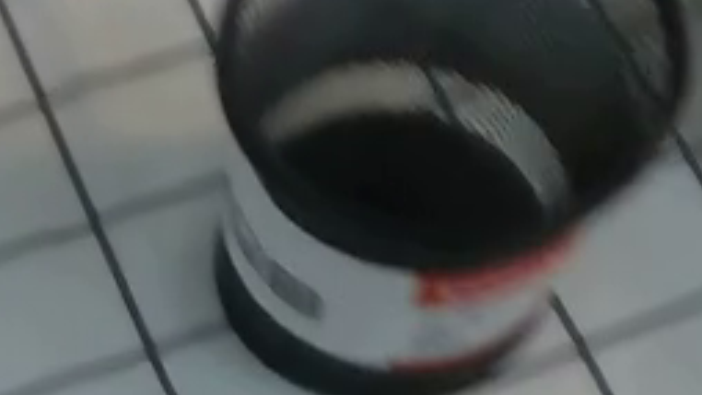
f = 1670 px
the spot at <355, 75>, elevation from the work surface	5.5 cm
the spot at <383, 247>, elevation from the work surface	8.6 cm
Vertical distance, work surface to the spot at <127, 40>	0.0 cm
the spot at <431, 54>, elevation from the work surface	6.2 cm
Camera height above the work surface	37.0 cm
